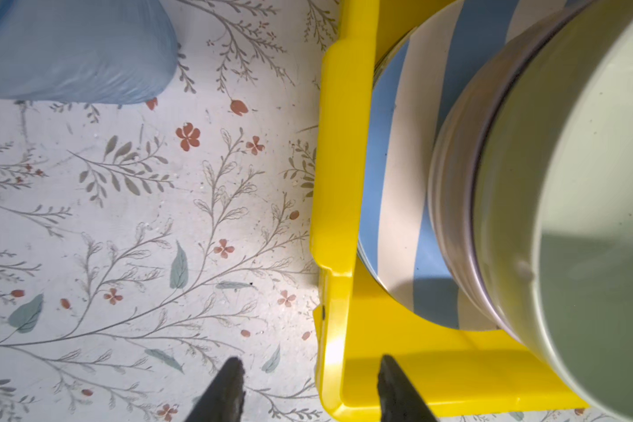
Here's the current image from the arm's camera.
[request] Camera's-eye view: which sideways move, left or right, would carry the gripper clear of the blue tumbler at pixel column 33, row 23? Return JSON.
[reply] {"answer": "right"}
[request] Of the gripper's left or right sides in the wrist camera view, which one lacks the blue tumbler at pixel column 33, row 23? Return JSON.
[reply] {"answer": "right"}
